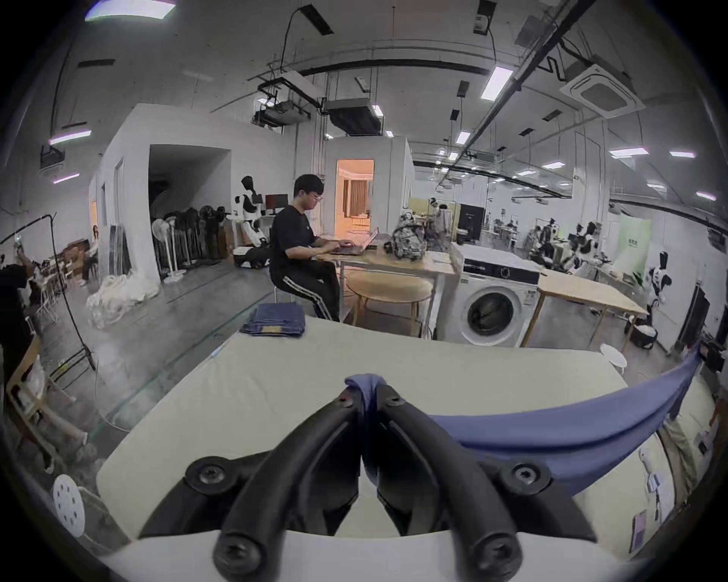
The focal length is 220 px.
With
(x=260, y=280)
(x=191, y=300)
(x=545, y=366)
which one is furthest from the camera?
(x=260, y=280)

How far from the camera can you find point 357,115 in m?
3.931

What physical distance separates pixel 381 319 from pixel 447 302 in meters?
0.871

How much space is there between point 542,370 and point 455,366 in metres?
0.438

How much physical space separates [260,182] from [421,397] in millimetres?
5581

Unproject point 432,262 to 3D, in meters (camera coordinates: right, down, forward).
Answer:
(0.494, -0.208, 1.503)

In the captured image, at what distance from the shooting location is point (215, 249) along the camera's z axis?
3736 mm

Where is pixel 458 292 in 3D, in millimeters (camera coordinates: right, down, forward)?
(623, 5, 1337)

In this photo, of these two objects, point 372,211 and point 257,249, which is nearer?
point 257,249

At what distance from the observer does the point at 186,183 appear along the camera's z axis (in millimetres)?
3810

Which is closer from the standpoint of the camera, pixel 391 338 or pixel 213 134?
pixel 391 338

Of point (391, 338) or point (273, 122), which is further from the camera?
point (273, 122)

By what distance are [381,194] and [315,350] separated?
583.2 cm

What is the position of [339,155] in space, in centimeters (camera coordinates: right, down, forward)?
(-73.2, -401.0, 555.7)

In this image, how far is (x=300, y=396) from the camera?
1.950ft

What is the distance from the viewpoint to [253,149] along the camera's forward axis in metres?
3.969

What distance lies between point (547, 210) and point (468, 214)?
3.174 metres

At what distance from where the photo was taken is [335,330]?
3.148 feet

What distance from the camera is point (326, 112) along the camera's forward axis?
414.5 cm

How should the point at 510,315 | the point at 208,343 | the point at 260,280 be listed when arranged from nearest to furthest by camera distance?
the point at 510,315
the point at 208,343
the point at 260,280

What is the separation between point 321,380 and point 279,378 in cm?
14.3

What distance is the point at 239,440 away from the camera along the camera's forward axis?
417mm

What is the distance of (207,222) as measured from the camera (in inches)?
137.87
